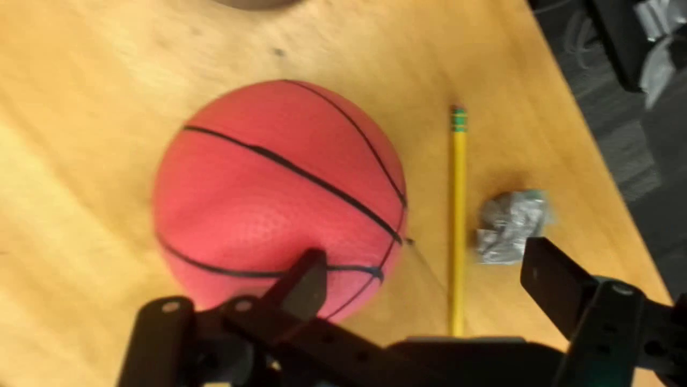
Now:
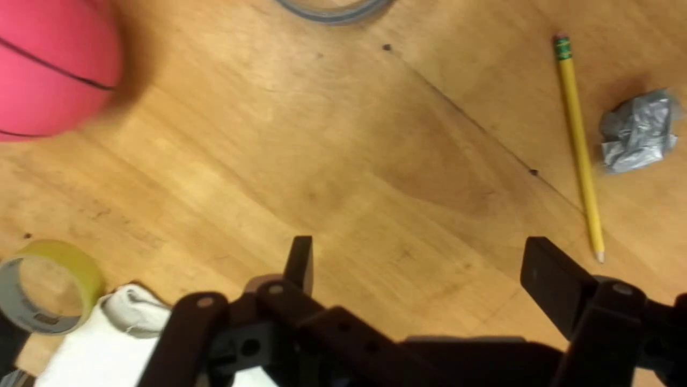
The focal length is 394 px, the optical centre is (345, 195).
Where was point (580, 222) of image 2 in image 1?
[440, 309]
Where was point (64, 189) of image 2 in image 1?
out of view
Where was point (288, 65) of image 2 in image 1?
[153, 30]
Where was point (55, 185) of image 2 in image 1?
out of view
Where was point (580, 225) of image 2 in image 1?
[440, 312]
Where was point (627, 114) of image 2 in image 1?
[505, 205]
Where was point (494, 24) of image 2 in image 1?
[400, 70]
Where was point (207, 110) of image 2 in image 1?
[20, 48]
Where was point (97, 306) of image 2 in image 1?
out of view
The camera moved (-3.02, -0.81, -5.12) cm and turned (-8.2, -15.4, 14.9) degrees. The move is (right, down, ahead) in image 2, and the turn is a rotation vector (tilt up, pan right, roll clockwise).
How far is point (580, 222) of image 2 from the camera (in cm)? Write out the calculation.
Same point in image 1: (440, 309)
Lens distortion: small
Corrected for the turn = (440, 309) rotated by (8.2, 15.4, -14.9) degrees = (580, 215)
Parallax in y = 215 - 222 = -7 px, too small to triangulate
Depth by eye ≈ 30.7 cm
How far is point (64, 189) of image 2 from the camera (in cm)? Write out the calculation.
Same point in image 1: out of view, so can't triangulate
Depth by eye ≈ 32.5 cm
